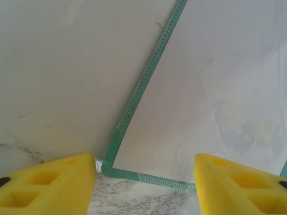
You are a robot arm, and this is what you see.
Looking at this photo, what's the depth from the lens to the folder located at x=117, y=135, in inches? 3.6
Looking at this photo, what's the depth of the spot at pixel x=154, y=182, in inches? 4.5
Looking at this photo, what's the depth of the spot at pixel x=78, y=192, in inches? 2.9
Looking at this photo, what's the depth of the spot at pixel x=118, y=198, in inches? 4.1
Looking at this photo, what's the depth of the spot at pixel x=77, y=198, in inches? 2.9
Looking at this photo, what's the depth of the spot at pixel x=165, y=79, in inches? 3.8
